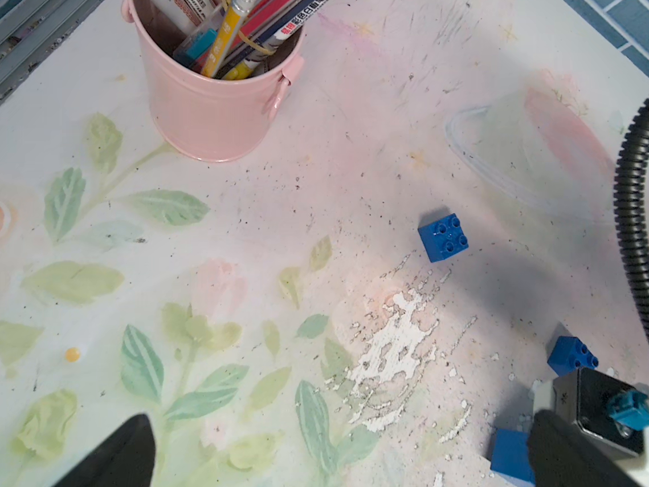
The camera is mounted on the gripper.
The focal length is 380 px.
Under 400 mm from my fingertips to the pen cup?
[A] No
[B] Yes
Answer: [B]
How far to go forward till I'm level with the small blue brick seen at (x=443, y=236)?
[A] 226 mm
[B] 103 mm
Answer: [A]
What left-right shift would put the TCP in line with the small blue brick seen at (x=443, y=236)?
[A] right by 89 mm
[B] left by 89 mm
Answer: [A]
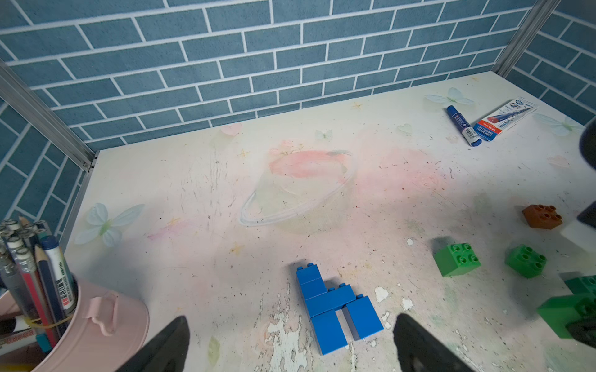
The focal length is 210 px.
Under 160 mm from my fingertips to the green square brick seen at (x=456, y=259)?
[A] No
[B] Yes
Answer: [A]
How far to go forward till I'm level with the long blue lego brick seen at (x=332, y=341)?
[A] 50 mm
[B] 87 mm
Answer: [B]
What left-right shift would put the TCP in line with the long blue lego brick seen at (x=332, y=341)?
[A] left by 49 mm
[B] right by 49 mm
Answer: [B]
